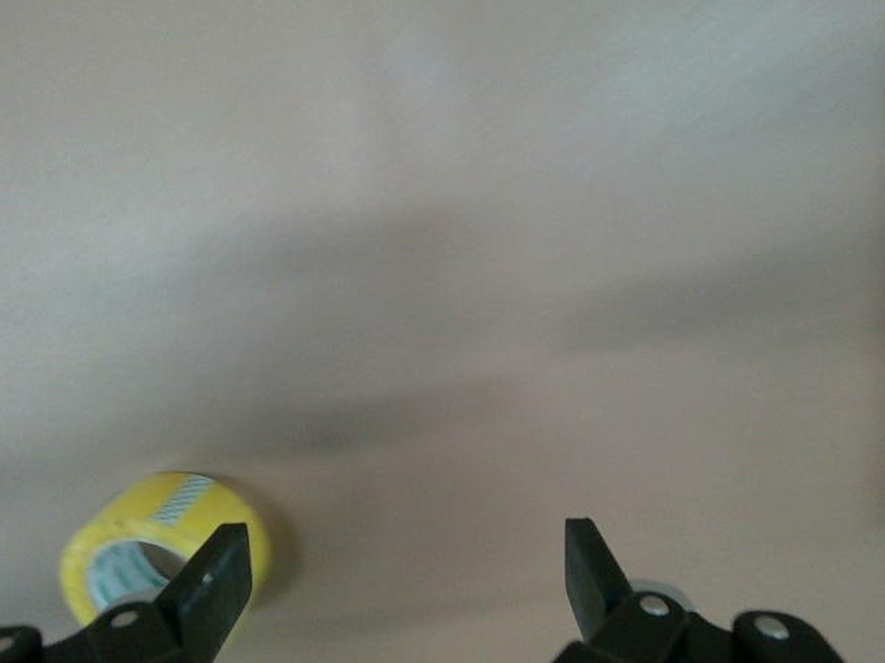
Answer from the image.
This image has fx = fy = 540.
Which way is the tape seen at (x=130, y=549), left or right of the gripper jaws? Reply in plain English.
Aligning the TCP with the tape seen at (x=130, y=549) requires a shift to the left.
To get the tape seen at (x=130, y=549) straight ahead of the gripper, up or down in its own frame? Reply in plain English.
For pointing at the tape seen at (x=130, y=549), the required vertical shift in the gripper's frame is down.
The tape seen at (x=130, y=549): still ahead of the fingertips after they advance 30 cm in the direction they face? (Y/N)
N
